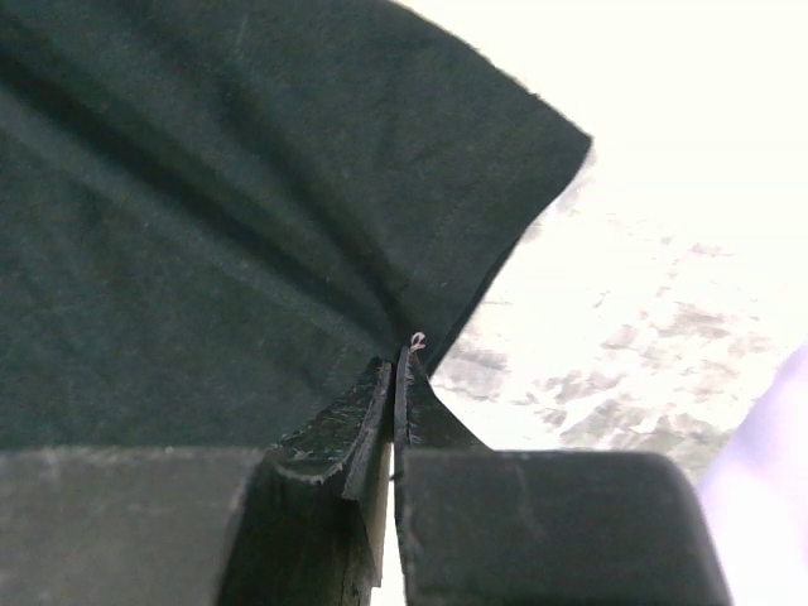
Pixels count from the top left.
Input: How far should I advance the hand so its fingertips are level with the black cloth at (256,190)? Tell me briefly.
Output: The black cloth at (256,190): 4.1 centimetres.
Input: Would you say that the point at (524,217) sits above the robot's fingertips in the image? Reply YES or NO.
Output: YES.
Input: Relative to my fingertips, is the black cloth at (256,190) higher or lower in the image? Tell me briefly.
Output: In the image, the black cloth at (256,190) appears higher than the fingertips.
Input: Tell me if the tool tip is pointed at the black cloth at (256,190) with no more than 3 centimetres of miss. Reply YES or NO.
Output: NO
